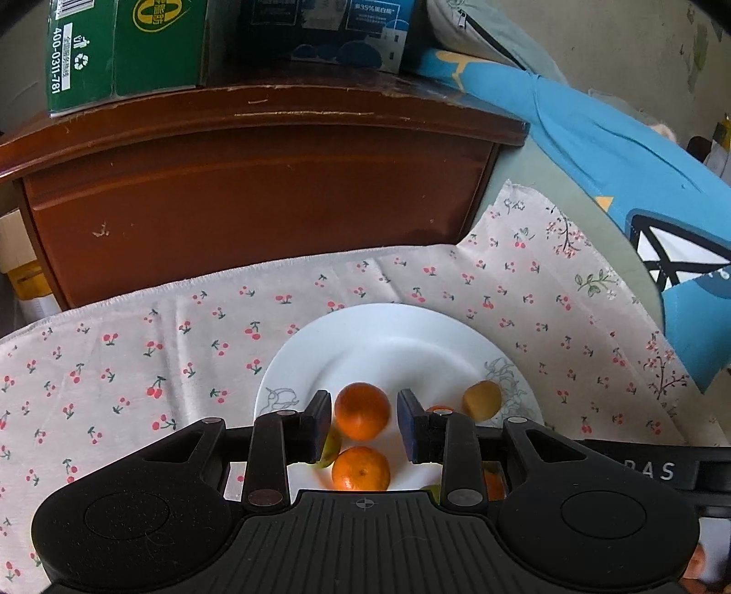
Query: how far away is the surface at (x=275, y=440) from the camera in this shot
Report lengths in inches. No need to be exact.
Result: Somewhere near 3 inches.
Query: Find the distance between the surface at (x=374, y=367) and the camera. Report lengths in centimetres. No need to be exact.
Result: Maybe 25 centimetres.
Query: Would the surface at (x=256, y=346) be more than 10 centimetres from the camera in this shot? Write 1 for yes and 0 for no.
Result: 1
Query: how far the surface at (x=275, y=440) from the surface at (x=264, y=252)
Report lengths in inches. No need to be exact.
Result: About 9 inches, straight-line.
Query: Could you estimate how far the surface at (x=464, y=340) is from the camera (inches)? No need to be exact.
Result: Estimated at 11 inches.
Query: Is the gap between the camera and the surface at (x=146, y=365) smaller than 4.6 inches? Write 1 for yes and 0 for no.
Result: 0
